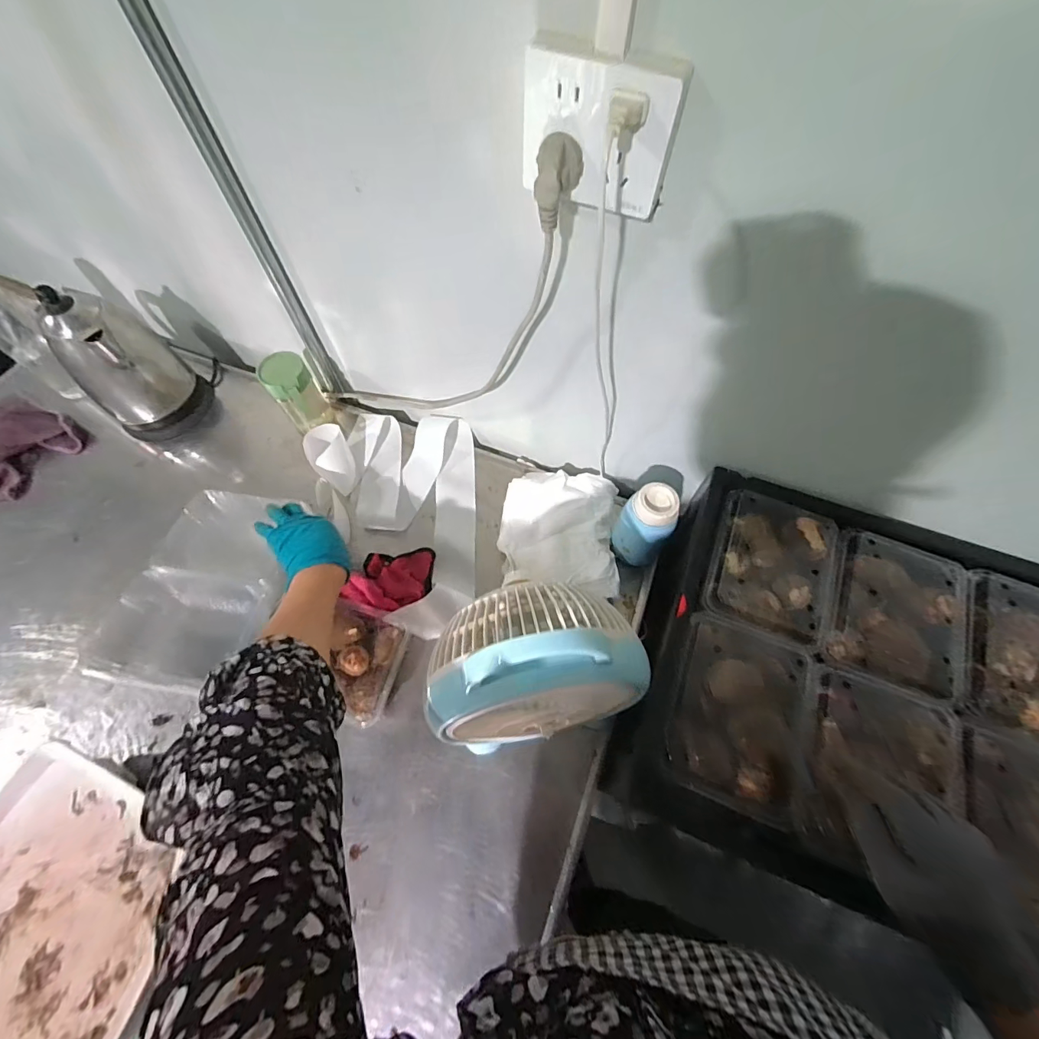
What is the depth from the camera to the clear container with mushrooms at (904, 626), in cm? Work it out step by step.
Opposite edges: (914, 548), (890, 682)
True span across the line of sight ≈ 15.3 cm
Span in pixels = √((914 − 890)² + (682 − 548)²) = 136 px
Focal length ≈ 440 px
Distance = focal length × true span ÷ span in pixels = 440 × 15.3 ÷ 136 = 49.5 cm
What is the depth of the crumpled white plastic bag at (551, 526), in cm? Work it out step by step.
Opposite edges: (558, 470), (558, 584)
True span across the line of sight ≈ 17.0 cm
Span in pixels = 584 − 470 = 114 px
Distance = focal length × true span ÷ span in pixels = 440 × 17.0 ÷ 114 = 65.6 cm
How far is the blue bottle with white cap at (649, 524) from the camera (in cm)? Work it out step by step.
Opposite edges: (671, 486), (620, 560)
True span across the line of sight ≈ 12.2 cm
Span in pixels = √((671 − 620)² + (560 − 486)²) = 90 px
Distance = focal length × true span ÷ span in pixels = 440 × 12.2 ÷ 90 = 59.6 cm
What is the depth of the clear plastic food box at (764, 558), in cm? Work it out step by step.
Opposite edges: (793, 505), (755, 626)
True span across the line of sight ≈ 15.2 cm
Span in pixels = √((793 − 755)² + (626 − 505)²) = 127 px
Distance = focal length × true span ÷ span in pixels = 440 × 15.2 ÷ 127 = 52.7 cm
